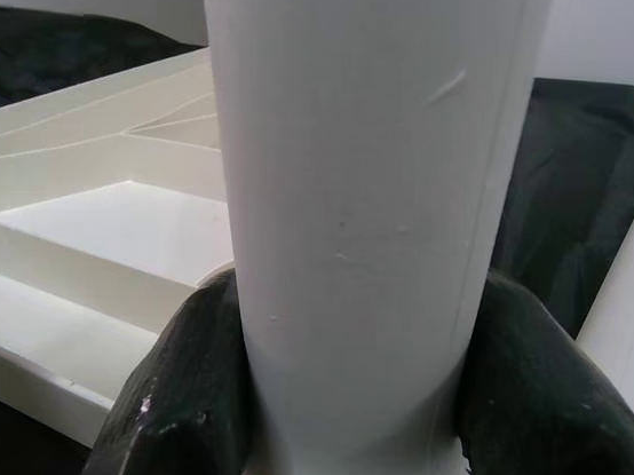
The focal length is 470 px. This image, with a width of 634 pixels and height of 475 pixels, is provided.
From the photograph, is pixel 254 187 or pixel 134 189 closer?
pixel 254 187

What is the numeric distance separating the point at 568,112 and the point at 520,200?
0.604ft

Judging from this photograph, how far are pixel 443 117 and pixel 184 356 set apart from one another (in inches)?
1.73

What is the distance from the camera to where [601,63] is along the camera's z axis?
0.43m

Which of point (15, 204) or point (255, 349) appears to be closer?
point (255, 349)

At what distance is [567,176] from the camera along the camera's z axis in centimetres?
29.8

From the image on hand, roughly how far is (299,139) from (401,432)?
4.4 centimetres

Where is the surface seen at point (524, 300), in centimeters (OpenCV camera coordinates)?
(3.1, 0.9, 6.9)

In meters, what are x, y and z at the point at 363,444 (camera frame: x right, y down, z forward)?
(0.007, 0.030, 0.066)

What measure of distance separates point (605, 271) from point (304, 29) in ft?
0.70

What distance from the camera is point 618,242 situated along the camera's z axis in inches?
9.22

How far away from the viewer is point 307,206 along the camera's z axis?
53mm

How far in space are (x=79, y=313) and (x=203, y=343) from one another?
0.14 m

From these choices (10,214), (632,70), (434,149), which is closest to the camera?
(434,149)

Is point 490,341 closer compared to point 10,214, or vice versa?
point 490,341

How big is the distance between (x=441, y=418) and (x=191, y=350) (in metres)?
0.04

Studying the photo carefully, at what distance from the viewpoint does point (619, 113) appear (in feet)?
1.29

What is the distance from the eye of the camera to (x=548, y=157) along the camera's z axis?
0.32m

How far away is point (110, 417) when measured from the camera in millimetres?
59

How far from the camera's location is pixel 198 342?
63 millimetres

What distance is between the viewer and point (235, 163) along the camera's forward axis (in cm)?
5.7

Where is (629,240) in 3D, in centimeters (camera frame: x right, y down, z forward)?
(14.7, 0.2, 22.1)

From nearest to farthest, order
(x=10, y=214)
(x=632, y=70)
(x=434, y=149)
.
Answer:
1. (x=434, y=149)
2. (x=10, y=214)
3. (x=632, y=70)
